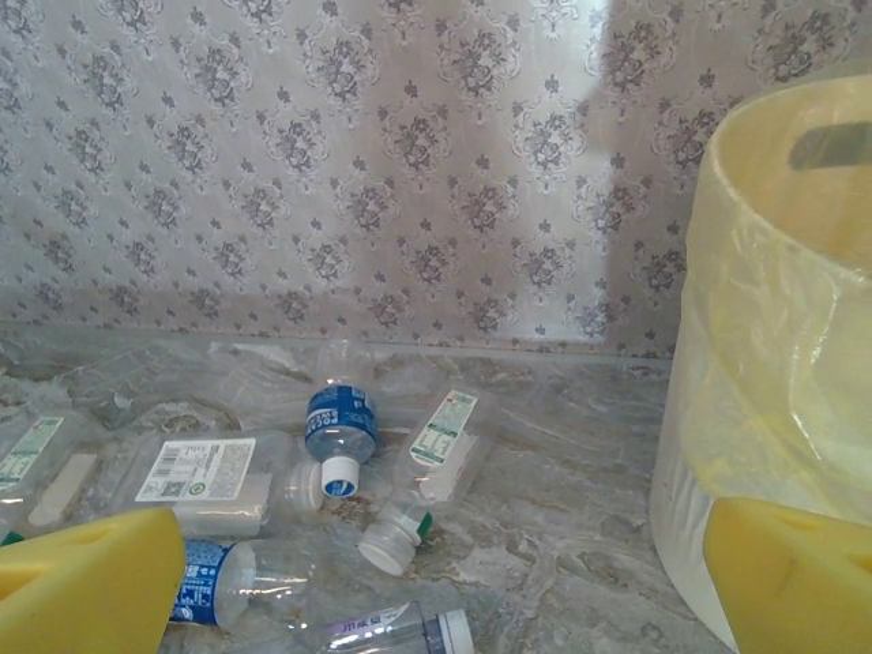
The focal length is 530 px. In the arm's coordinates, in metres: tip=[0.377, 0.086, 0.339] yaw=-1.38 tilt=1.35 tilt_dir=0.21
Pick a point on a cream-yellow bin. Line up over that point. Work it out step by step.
Cream-yellow bin: pixel (767, 421)
Where the gripper would land: below the picture
Offset right in the picture ≈ 0.125 m
Offset up in the picture ≈ 0.092 m
Picture right, in the arm's axes = (cos(yaw), sin(yaw)) = (cos(-1.38), sin(-1.38)) = (0.190, -0.982)
Picture up, in the arm's axes = (-sin(yaw), cos(yaw)) = (0.982, 0.190)
Move = offset right × picture right + offset up × picture up = 0.125 × (0.190, -0.982) + 0.092 × (0.982, 0.190) = (0.114, -0.105) m
Target = tip + move = (0.377, 0.086) + (0.114, -0.105) = (0.491, -0.019) m
Length of the move = √(0.114² + (-0.105)²) = 0.155 m
Already lined up (within 0.02 m)? 0.155 ≥ 0.02, so no
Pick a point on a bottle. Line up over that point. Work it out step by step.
Bottle: pixel (341, 421)
Where the gripper would land: below the picture
Offset right in the picture ≈ -0.107 m
Offset up in the picture ≈ 0.258 m
Picture right, in the arm's axes = (cos(yaw), sin(yaw)) = (cos(-1.38), sin(-1.38)) = (0.190, -0.982)
Picture up, in the arm's axes = (-sin(yaw), cos(yaw)) = (0.982, 0.190)
Move = offset right × picture right + offset up × picture up = -0.107 × (0.190, -0.982) + 0.258 × (0.982, 0.190) = (0.233, 0.154) m
Target = tip + move = (0.377, 0.086) + (0.233, 0.154) = (0.610, 0.240) m
Length of the move = √(0.233² + 0.154²) = 0.279 m
Already lined up (within 0.02 m)? 0.279 ≥ 0.02, so no
